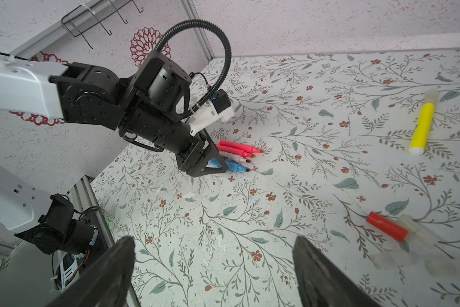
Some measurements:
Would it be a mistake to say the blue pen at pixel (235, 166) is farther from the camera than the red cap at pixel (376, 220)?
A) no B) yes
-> A) no
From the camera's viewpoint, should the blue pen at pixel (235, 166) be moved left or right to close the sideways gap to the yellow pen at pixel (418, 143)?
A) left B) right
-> B) right
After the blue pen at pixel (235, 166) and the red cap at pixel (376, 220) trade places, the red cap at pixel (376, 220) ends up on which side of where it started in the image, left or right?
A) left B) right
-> A) left
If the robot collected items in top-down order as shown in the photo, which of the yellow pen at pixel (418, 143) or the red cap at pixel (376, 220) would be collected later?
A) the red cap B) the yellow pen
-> A) the red cap
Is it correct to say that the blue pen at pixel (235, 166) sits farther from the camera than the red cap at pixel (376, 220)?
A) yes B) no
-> A) yes
